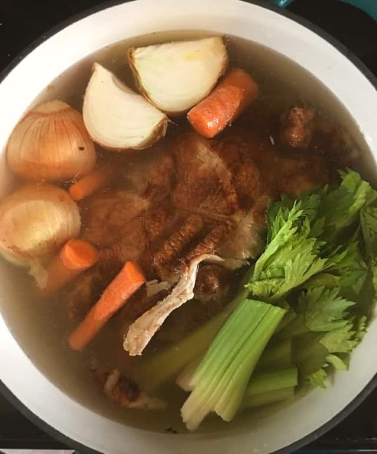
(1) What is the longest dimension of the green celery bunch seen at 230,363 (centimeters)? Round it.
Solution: I'd guess 10 cm.
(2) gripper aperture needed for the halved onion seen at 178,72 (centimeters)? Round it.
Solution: Close to 7 cm.
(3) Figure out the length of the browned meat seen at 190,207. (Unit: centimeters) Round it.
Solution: Approximately 22 cm.
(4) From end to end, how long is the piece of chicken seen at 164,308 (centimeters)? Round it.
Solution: Looks like 9 cm.
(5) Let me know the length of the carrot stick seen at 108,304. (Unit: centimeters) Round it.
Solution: It's 8 cm long.
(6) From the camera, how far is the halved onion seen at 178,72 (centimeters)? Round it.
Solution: It's 62 cm away.
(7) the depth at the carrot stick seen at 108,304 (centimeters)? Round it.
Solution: The carrot stick seen at 108,304 sits about 60 cm away.
